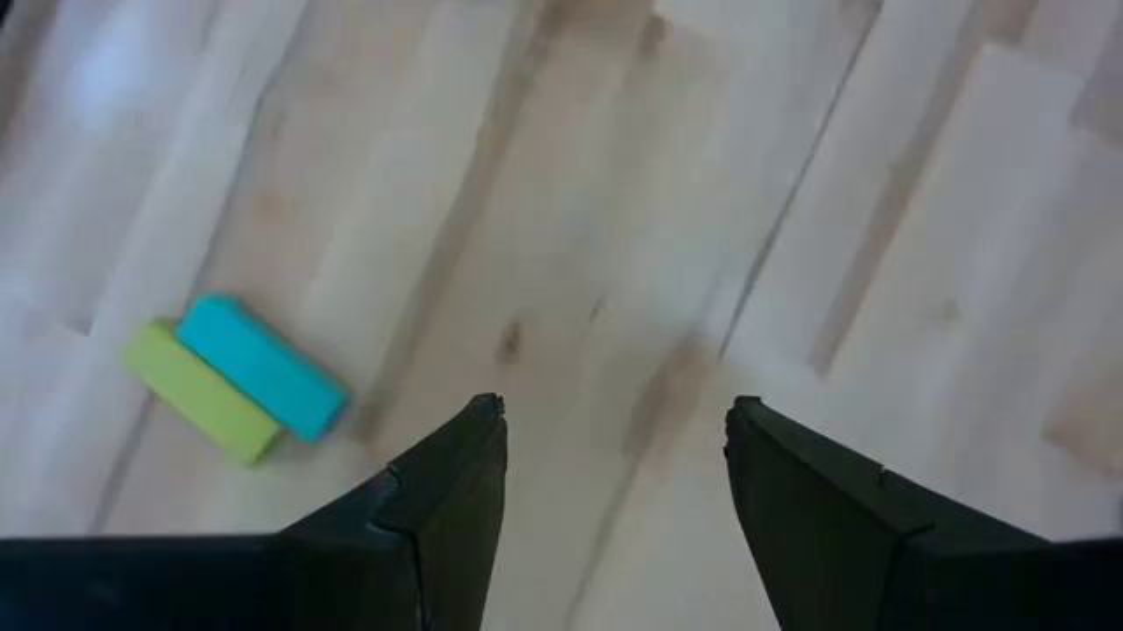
<question>Any idea how wide the cyan block at (290, 386) is? A rough figure will do.</question>
<answer>Somewhere near 3 cm.</answer>
<question>What gripper opening do I need for the yellow-green block at (172, 370)? A rough figure will do.</question>
<answer>2 cm</answer>
<question>Quick question, how long is the yellow-green block at (172, 370)? A rough figure will do.</question>
<answer>Looks like 8 cm.</answer>
<question>Next: overall length of the cyan block at (290, 386). A rough figure will do.</question>
<answer>Somewhere around 8 cm.</answer>
